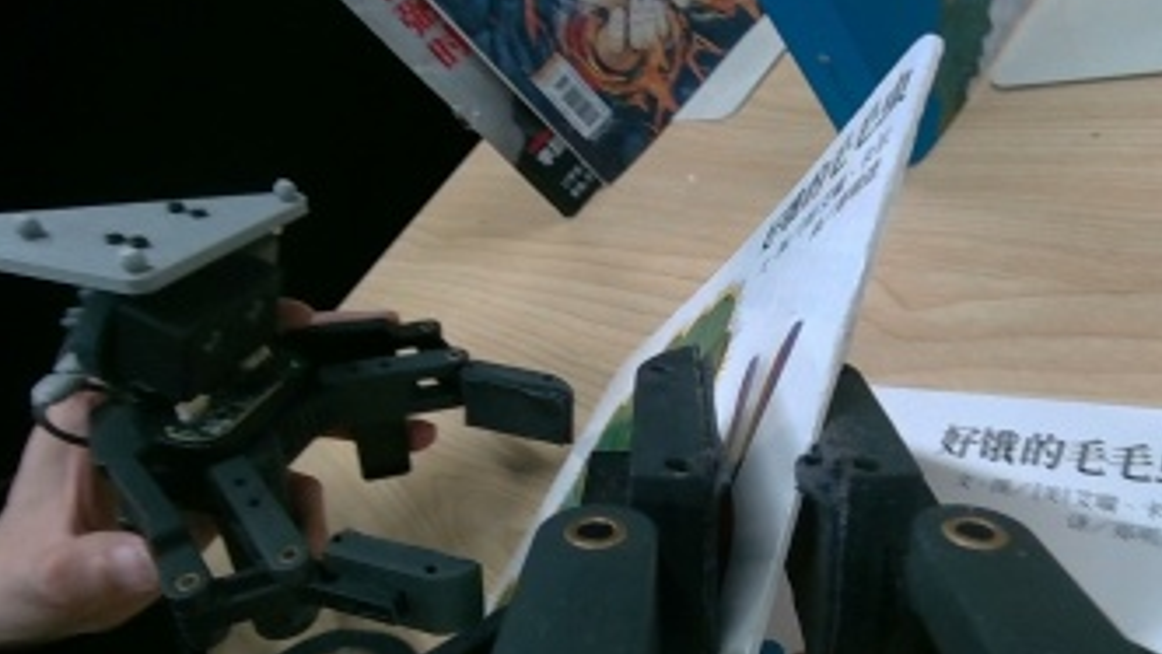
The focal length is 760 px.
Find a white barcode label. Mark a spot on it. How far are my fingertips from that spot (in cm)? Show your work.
Where the fingertips would meet: pixel (736, 421), depth ≈ 11.2 cm
White barcode label: pixel (558, 78), depth ≈ 37.3 cm
Forward = object depth − fingertip depth = 37.3 − 11.2 = 26.1 cm
Right of the fingertips ≈ -6.7 cm
Down from the fingertips ≈ -15.0 cm
Straight-line distance = √(forward² + right² + down²) = √(26.1² + (-6.7)² + (-15.0)²) = 30.8 cm
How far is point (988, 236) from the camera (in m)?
0.22
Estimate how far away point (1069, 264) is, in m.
0.20
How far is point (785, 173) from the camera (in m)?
0.30
